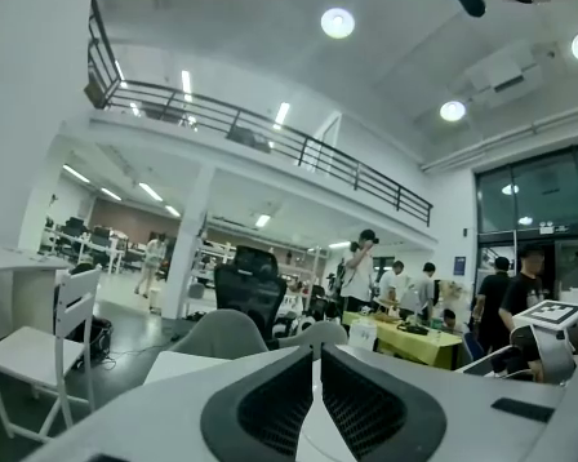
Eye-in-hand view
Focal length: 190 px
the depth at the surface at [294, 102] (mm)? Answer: 4913 mm, roughly.
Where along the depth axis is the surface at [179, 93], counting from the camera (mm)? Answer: Looks like 3107 mm.
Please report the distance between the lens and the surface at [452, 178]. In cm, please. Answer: The surface at [452, 178] sits about 440.7 cm away.
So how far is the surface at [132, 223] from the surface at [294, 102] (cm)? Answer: About 636.1 cm apart.
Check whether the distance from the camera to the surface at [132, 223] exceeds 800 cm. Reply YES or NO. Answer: NO
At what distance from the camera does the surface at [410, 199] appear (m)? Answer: Estimated at 4.513 m.
